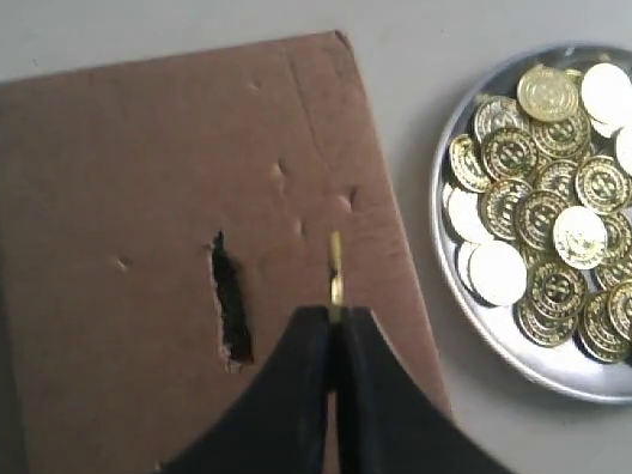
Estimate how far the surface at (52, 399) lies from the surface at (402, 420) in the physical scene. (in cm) 14.7
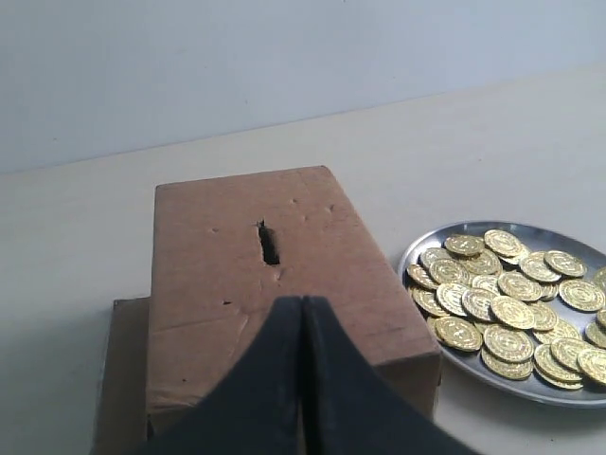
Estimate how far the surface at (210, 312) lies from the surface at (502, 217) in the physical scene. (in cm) 36.2
